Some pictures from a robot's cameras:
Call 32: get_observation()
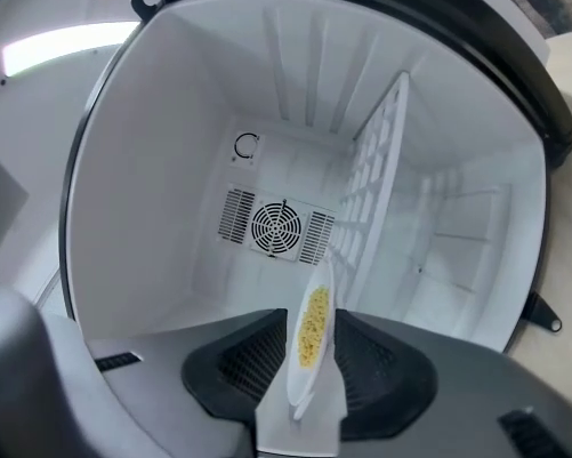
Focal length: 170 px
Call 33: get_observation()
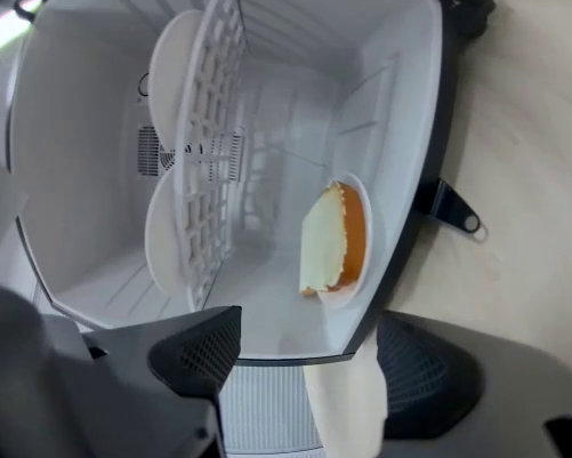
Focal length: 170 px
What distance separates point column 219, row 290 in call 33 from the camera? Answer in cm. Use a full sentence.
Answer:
Measured from the camera, point column 219, row 290 in call 33 is 23.9 cm away.
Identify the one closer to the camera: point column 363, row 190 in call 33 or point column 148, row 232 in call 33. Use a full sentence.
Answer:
Between point column 363, row 190 in call 33 and point column 148, row 232 in call 33, the one closer to the camera is point column 148, row 232 in call 33.
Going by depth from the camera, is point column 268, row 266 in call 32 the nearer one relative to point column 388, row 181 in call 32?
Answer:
nope
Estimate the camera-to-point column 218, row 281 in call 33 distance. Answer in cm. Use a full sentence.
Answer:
Point column 218, row 281 in call 33 has a depth from the camera of 25.6 cm.
